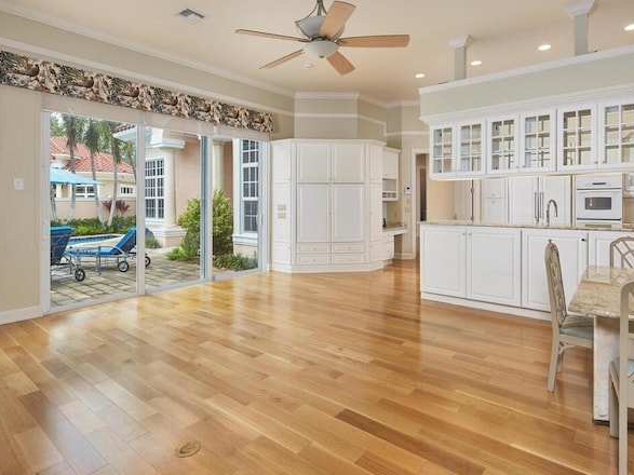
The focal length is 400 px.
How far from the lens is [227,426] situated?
85.5 inches

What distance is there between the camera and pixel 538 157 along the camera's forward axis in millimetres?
4456

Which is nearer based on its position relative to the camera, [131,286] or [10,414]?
[10,414]

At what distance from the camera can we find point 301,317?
4.24 m

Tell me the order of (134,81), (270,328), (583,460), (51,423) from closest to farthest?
(583,460), (51,423), (270,328), (134,81)

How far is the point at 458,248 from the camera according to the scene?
15.3 ft

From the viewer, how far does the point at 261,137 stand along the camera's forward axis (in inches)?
275

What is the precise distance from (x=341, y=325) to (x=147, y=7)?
3.86 m

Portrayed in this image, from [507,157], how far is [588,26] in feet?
5.35

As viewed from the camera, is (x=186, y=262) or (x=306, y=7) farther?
(x=186, y=262)

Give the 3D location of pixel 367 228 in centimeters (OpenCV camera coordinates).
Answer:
(90, -16, 711)

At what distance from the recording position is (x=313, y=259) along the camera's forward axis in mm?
6988

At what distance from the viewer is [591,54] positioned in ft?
13.2

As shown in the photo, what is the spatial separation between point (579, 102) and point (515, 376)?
120 inches

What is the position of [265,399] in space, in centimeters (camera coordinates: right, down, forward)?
(-32, 101, 247)

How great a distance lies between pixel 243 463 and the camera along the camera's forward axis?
1862mm

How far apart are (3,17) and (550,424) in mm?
5793

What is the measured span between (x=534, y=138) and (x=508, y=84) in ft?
2.24

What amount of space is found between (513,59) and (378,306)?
4164 millimetres

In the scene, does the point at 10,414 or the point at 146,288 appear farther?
the point at 146,288

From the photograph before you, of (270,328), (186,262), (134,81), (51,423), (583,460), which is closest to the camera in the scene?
(583,460)

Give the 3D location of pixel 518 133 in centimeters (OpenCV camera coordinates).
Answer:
(229, -118, 455)

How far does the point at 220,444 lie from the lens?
2.02 metres
